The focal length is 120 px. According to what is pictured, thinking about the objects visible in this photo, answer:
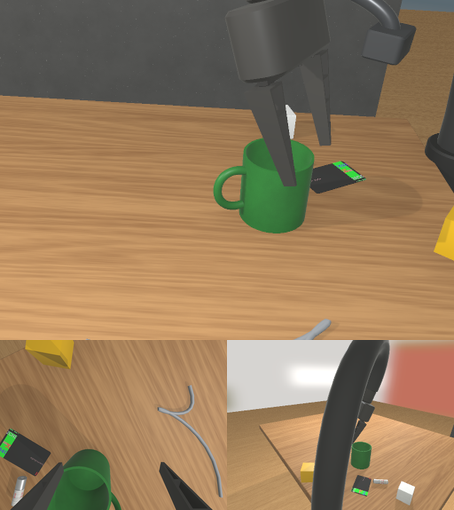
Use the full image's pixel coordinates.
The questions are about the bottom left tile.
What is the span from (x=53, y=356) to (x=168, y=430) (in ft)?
0.76

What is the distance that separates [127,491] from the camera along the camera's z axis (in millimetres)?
237

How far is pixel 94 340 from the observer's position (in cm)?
21.9

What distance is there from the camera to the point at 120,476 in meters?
0.23

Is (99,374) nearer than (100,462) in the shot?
No

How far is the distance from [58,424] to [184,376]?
25.5cm

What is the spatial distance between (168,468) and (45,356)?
0.730ft

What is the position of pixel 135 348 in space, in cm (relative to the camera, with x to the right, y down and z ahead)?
(4.2, -14.3, 22.4)

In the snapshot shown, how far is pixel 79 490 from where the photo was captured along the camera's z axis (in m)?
0.22

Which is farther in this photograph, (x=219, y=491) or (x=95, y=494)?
(x=219, y=491)

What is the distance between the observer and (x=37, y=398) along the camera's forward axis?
0.22 m

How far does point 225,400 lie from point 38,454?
1.232 feet

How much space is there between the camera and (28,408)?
0.22 meters

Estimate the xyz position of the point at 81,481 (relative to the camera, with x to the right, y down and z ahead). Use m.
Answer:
(-0.060, 0.106, 0.227)

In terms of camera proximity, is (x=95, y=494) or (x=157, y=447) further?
(x=157, y=447)

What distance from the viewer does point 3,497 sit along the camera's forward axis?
0.739ft

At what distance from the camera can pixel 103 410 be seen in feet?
0.74
